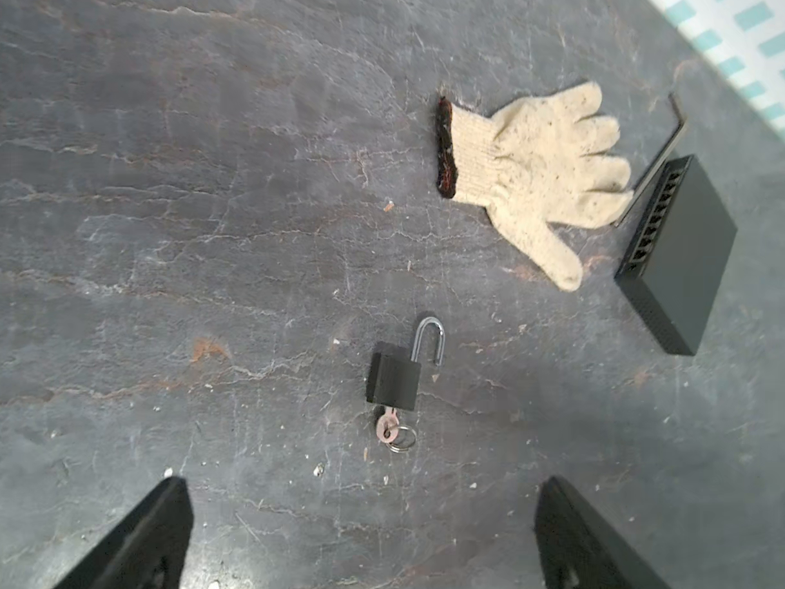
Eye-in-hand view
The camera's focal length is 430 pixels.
Determine whether the dark metal padlock @ <393, 382> is within 4 inches of the end-effector fingertips. -> Nope.
which way to nudge the arm for the cream knitted work glove @ <522, 165>, left or right -> right
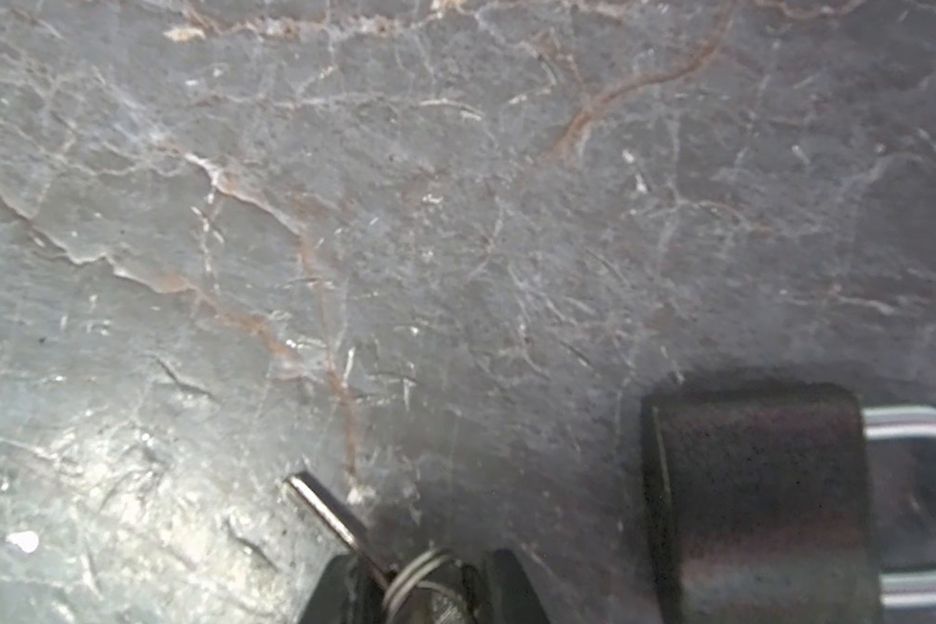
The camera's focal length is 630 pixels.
Determine whether the black padlock @ <755, 472> is within 4 inches of the end-effector fingertips. -> Yep.
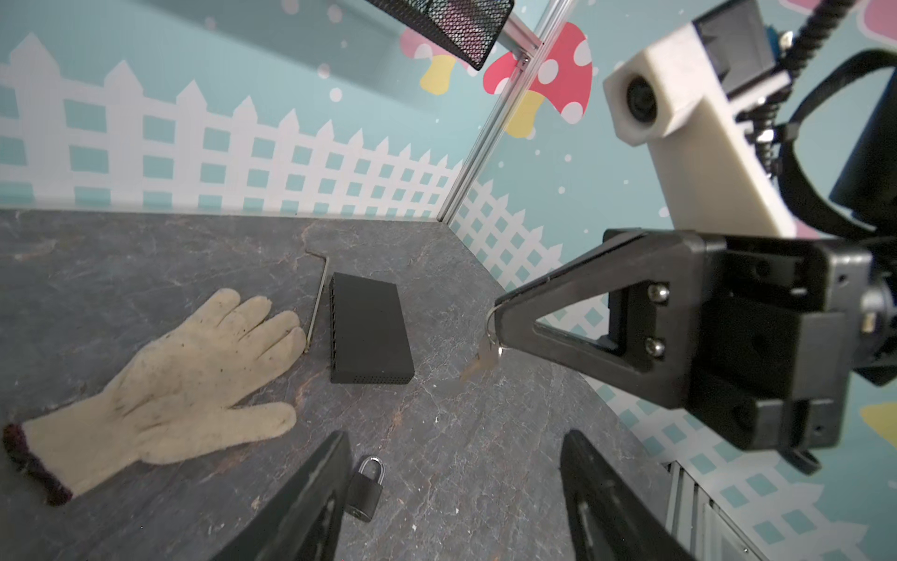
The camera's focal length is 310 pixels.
Determine whether the black padlock @ <362, 497> is within 18 inches of the end-effector fingertips. -> Yep.
